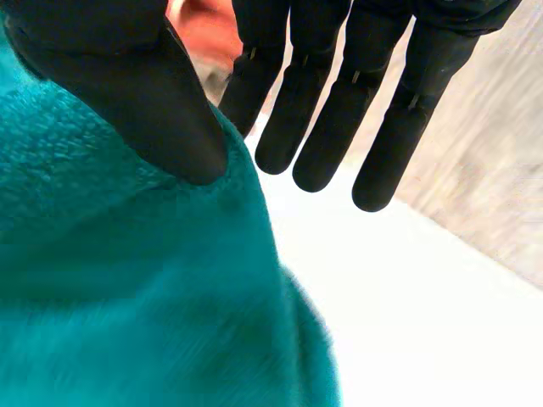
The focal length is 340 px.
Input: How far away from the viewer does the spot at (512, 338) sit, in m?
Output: 0.302 metres
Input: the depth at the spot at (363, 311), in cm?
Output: 24.9 centimetres
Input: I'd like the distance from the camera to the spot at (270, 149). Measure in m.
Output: 0.136 metres
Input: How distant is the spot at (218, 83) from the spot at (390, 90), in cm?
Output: 33.7 centimetres
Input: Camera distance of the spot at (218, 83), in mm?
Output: 398 millimetres
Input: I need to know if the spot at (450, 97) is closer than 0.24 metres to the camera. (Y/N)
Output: N
